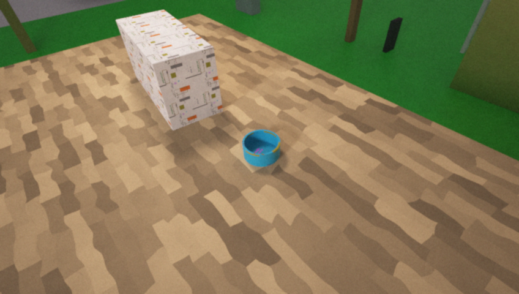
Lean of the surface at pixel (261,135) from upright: 1°
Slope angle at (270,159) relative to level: 89°
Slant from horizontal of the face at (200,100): 90°
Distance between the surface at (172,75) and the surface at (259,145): 16.2 cm
